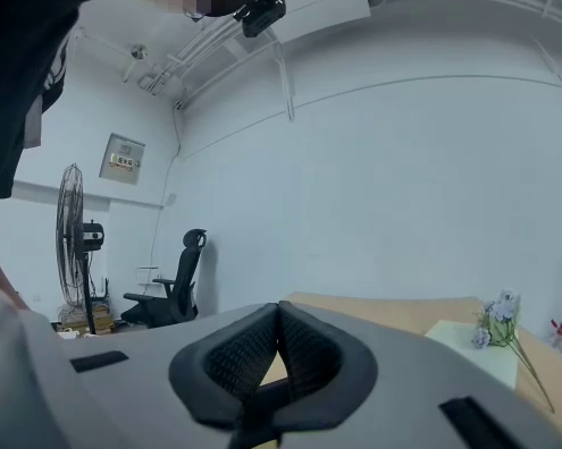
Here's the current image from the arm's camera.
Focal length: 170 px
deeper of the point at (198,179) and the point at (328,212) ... The point at (198,179)
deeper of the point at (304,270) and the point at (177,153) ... The point at (177,153)
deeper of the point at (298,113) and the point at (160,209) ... The point at (160,209)
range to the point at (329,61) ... 105.5 cm
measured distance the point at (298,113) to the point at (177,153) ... 178.2 cm
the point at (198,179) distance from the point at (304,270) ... 145.3 cm
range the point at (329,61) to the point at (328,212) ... 128.9 cm
